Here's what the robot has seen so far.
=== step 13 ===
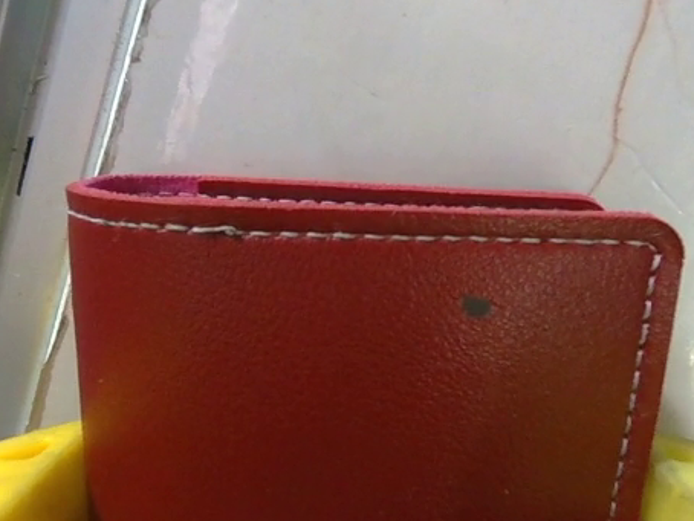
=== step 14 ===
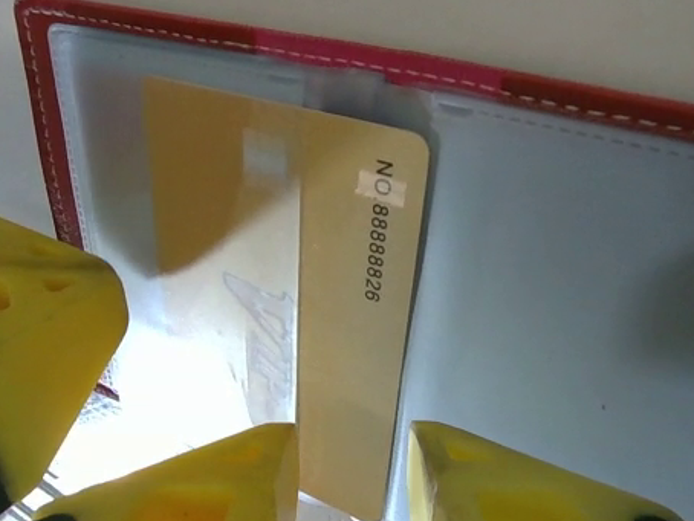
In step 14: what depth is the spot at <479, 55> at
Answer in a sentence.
In camera coordinates, the spot at <479, 55> has a depth of 83 mm.
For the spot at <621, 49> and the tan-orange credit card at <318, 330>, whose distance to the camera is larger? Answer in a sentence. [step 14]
Between the tan-orange credit card at <318, 330> and the spot at <621, 49>, the one that lies farther from the camera is the tan-orange credit card at <318, 330>.
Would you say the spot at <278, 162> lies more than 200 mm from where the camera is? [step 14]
No.
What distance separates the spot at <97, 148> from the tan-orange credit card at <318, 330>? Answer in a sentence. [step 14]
The Euclidean distance from the spot at <97, 148> to the tan-orange credit card at <318, 330> measures 60 mm.
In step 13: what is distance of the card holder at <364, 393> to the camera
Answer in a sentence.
From where the picture was taken, the card holder at <364, 393> is about 65 mm away.
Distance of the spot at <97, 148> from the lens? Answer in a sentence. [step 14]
The spot at <97, 148> has a depth from the camera of 123 mm.
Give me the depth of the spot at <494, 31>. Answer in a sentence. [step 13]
The distance between the lens and the spot at <494, 31> is 80 mm.
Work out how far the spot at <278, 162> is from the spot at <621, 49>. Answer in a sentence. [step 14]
Taking depth into account, the spot at <278, 162> and the spot at <621, 49> are 54 mm apart.
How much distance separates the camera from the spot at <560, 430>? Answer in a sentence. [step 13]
Measured from the camera, the spot at <560, 430> is 68 mm away.
